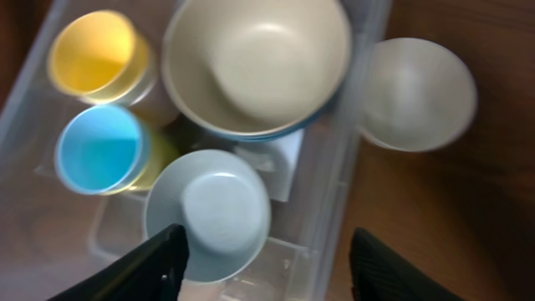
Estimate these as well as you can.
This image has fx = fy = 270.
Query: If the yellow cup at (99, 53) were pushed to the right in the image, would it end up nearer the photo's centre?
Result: Yes
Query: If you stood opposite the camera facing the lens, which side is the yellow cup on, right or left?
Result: Right
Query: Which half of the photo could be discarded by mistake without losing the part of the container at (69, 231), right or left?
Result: Right
